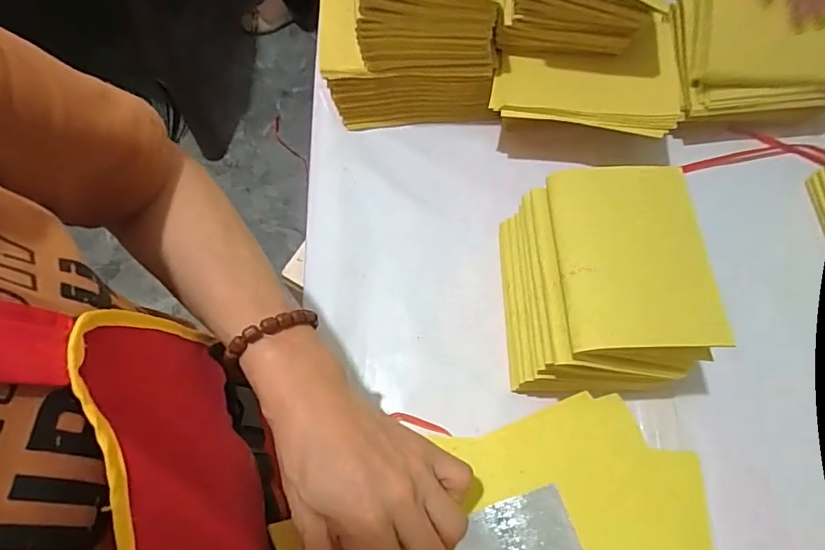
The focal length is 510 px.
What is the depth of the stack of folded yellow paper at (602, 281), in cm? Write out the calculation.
Endpoints: (505, 331), (732, 331)
True size ~ 17.7 cm
Size in the image = 732 - 505 = 227 px
Distance = focal length * true size / size in the image = 510 * 17.7 / 227 = 39.8 cm
